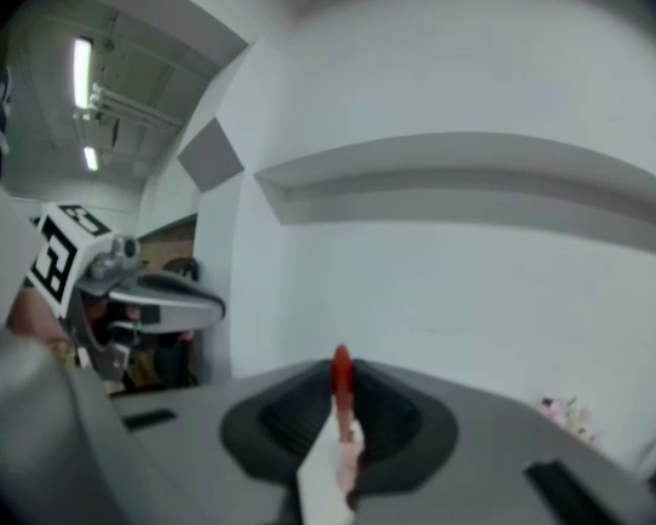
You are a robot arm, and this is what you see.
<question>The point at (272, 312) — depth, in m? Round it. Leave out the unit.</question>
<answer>0.69</answer>
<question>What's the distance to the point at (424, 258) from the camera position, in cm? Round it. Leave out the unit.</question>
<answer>43</answer>
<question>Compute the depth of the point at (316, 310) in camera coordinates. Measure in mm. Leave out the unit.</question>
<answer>600</answer>
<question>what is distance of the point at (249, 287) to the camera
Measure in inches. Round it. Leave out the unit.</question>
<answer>24</answer>
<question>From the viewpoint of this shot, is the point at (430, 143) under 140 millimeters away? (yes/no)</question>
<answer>no</answer>
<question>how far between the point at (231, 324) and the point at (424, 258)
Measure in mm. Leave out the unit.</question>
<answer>608</answer>
